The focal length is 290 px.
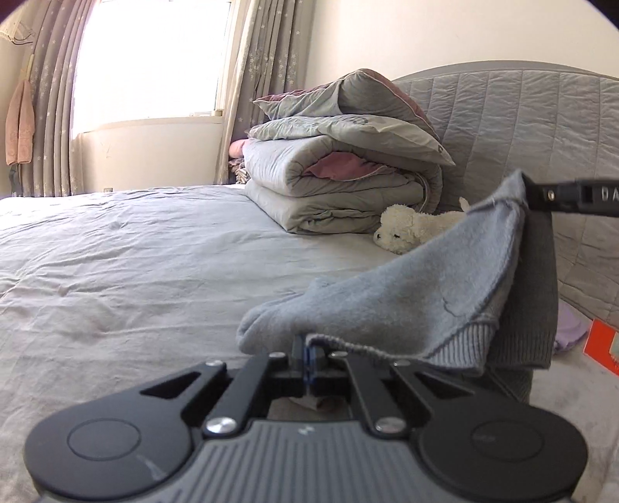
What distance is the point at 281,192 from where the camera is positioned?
0.735 metres

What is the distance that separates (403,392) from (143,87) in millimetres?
2769

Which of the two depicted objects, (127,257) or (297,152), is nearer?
(127,257)

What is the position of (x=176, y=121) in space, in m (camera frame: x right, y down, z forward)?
(-1.086, -1.266, 2.017)

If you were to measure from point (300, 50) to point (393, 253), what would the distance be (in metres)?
2.439

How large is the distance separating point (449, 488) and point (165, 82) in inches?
110.08

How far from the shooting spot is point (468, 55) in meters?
0.755

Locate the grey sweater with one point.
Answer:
(406, 305)

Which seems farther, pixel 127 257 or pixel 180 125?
pixel 180 125

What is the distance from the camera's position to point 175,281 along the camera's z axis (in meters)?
0.416

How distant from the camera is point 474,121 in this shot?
2.441ft

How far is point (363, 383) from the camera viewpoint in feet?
0.275

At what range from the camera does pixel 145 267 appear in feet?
1.494

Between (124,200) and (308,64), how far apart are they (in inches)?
82.76

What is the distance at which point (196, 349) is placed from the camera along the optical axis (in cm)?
28.1

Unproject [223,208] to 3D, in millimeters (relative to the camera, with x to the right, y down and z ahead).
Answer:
(-271, -209, 915)

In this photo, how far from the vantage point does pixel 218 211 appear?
2.886 ft

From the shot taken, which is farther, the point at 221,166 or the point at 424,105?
the point at 221,166
